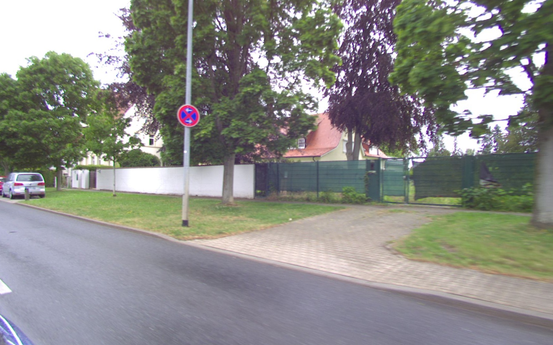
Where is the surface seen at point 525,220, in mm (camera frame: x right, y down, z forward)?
(5900, 1103, 7825)

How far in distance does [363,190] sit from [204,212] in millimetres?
6698

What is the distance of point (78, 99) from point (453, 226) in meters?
28.1

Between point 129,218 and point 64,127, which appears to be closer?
point 129,218

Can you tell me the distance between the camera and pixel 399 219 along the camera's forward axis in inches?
364

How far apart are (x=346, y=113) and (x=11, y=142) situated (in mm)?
25377

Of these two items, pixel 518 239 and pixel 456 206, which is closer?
pixel 518 239

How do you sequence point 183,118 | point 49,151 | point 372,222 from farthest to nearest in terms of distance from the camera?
point 49,151
point 183,118
point 372,222

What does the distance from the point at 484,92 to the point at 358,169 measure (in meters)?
7.73

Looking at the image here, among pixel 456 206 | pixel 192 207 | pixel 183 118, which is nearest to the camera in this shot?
pixel 183 118

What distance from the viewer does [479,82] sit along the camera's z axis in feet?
20.3

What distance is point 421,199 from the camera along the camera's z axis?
14689 millimetres

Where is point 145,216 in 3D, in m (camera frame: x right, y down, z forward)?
(-4.52, 1.47, 11.55)

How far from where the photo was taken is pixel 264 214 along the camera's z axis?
11.5m

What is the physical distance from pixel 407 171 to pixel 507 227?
6.05 m

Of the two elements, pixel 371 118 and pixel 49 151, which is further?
pixel 371 118

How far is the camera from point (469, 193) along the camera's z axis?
11574 millimetres

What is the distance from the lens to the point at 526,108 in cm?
688

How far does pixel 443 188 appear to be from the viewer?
1220 centimetres

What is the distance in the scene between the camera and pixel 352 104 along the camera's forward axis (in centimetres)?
2781

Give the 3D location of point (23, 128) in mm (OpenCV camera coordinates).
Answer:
(-17744, -2980, 23535)

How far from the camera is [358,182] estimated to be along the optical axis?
566 inches

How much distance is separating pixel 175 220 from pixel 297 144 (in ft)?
15.0
